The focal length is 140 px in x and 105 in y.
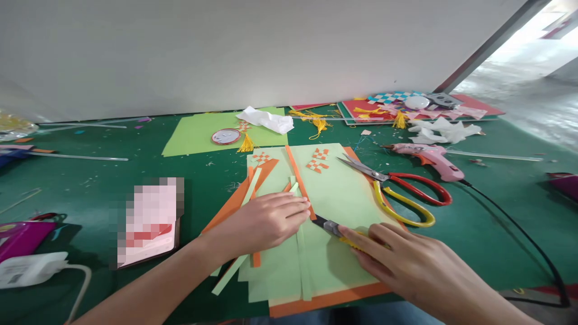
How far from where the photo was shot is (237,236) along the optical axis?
6.15 inches

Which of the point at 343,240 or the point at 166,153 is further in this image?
the point at 166,153

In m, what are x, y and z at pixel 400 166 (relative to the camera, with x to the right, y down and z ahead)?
(0.235, 0.010, 0.290)

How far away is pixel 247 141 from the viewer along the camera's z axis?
0.354 m

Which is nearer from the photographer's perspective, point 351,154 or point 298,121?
point 351,154

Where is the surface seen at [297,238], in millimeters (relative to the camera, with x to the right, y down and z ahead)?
(14, 147, 206)

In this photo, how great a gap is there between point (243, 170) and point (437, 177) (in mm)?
384

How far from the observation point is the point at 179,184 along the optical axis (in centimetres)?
25.5

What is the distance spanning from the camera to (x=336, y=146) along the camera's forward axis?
13.16 inches

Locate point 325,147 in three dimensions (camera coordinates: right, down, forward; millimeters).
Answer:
(91, -49, 333)

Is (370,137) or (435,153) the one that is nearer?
(435,153)

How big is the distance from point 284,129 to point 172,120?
355 millimetres

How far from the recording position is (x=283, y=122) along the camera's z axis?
378mm

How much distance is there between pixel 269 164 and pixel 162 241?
229 millimetres

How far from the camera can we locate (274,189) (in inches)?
10.23

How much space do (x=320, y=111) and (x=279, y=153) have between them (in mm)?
259

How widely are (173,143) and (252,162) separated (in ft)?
0.766

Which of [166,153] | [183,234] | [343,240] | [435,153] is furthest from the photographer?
[166,153]

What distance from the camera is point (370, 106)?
0.422 meters

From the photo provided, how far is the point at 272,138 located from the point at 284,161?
0.107 meters

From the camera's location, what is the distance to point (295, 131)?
381 millimetres

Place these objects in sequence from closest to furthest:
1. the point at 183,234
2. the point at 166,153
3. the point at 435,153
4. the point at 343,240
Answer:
the point at 343,240 < the point at 183,234 < the point at 435,153 < the point at 166,153

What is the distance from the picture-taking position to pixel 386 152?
0.318m
